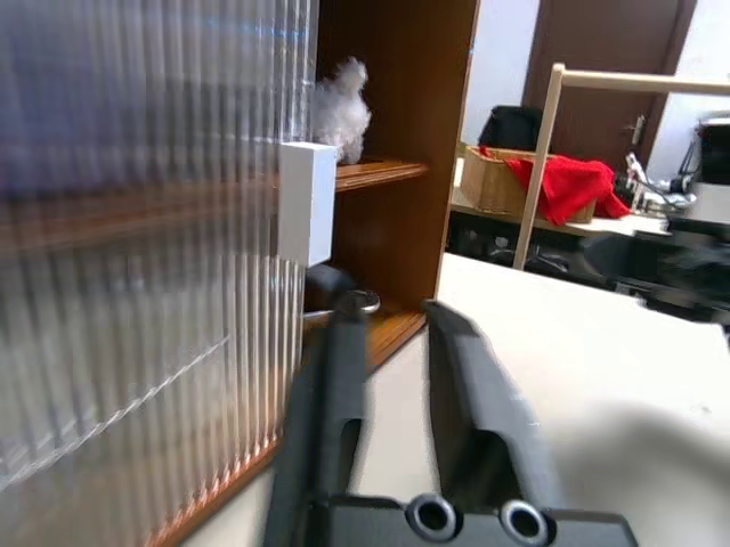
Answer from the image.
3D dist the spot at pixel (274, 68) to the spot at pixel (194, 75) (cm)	4.5
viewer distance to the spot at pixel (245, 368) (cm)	23.3
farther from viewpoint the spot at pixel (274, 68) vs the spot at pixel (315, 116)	spot at pixel (315, 116)
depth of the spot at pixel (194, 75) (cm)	17.0
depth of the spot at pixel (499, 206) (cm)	96.2
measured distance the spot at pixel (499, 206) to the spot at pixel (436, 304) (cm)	90.5
